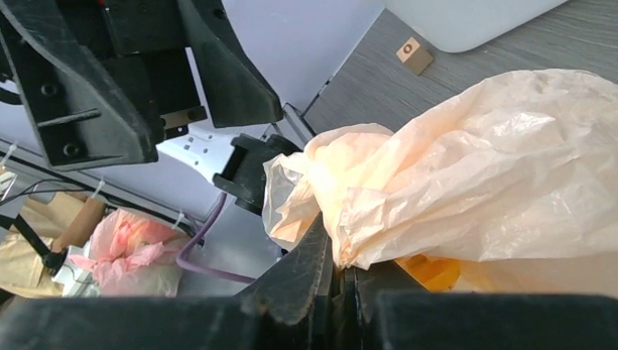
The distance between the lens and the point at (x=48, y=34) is 0.20 m.
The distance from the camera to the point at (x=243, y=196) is 0.47 m.
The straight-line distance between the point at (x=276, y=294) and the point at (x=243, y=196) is 0.39 m.
